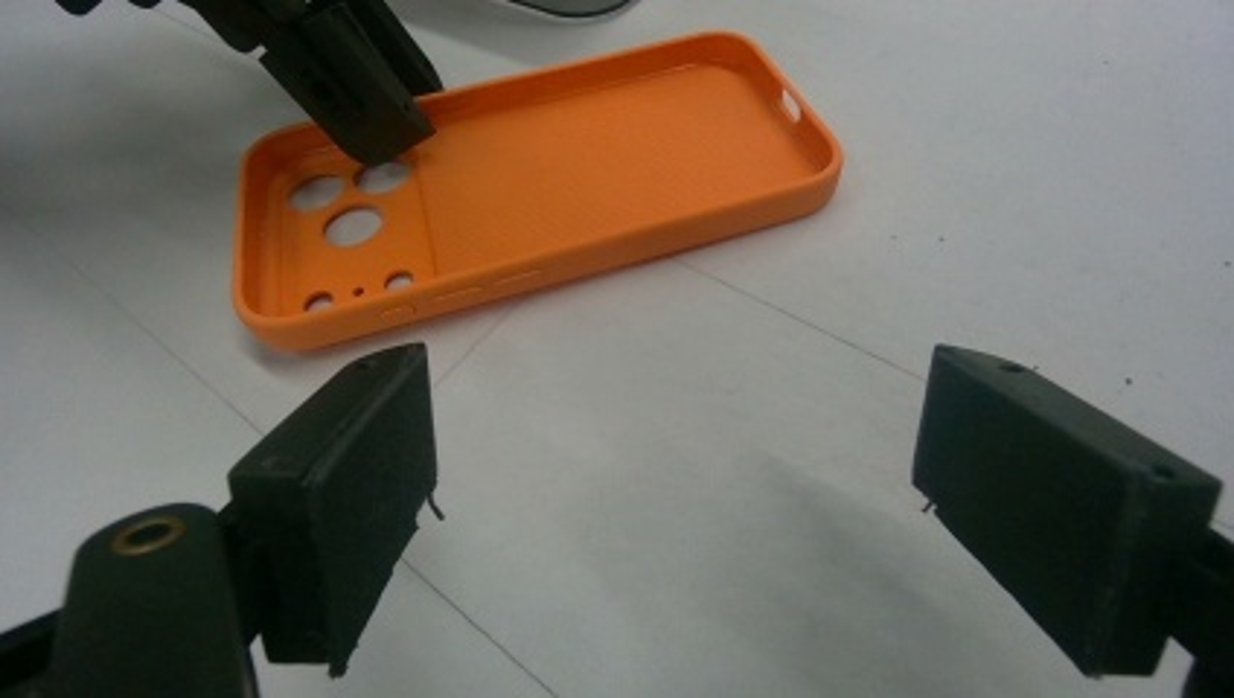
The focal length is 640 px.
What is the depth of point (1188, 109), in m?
0.18
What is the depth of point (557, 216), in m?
0.17
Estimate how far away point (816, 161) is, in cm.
17.0
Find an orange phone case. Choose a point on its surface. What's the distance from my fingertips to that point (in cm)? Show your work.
Where the fingertips would meet: pixel (665, 385), depth ≈ 11.2 cm
Orange phone case: pixel (606, 161), depth ≈ 17.9 cm
Ahead = object depth - fingertip depth = 17.9 - 11.2 = 6.7 cm
Right of the fingertips ≈ -1.1 cm
Down from the fingertips ≈ -5.9 cm
Straight-line distance = sqrt(ahead^2 + right^2 + down^2) = sqrt(6.7^2 + (-1.1)^2 + (-5.9)^2) = 9.0 cm
